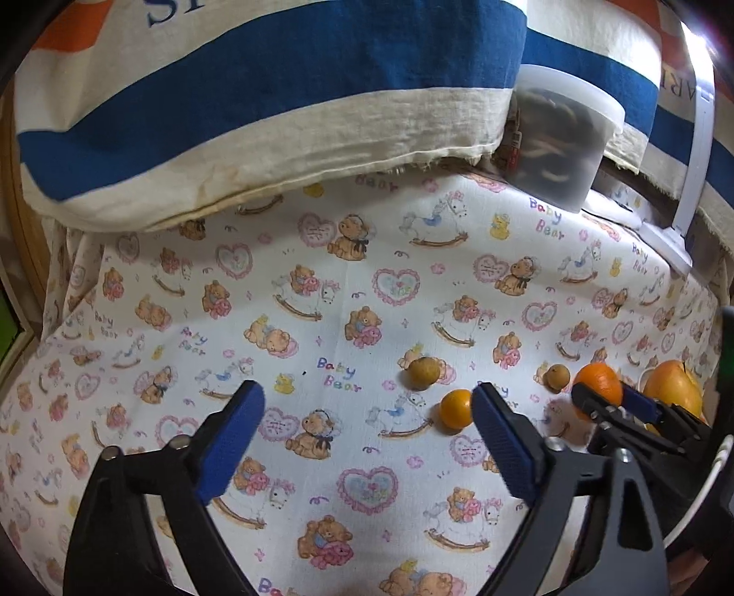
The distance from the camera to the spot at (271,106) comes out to 11 cm.
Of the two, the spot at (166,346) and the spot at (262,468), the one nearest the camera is the spot at (262,468).
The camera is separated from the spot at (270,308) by 23 cm.
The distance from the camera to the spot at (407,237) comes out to 19 cm.
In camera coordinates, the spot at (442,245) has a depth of 19 cm.
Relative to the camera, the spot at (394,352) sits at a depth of 23 cm.
